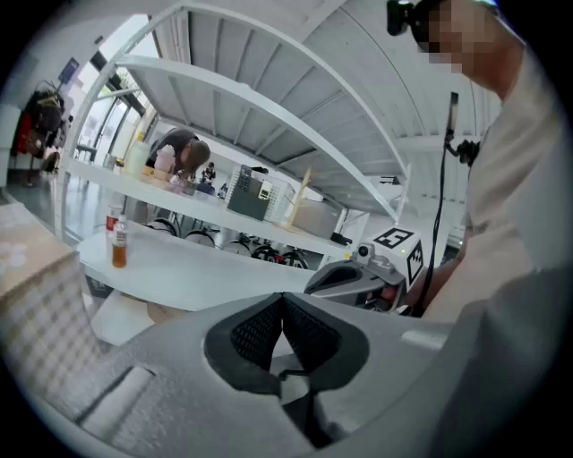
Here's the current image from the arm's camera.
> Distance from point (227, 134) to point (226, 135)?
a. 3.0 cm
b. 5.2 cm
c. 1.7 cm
c. 1.7 cm
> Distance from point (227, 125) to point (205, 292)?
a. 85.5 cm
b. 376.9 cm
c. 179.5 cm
a. 85.5 cm
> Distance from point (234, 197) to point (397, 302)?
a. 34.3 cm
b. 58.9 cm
b. 58.9 cm
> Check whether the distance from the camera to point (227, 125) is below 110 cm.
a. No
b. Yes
b. Yes
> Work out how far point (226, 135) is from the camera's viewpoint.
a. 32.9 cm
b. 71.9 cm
b. 71.9 cm
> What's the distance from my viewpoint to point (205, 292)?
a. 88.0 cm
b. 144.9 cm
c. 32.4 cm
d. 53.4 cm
d. 53.4 cm
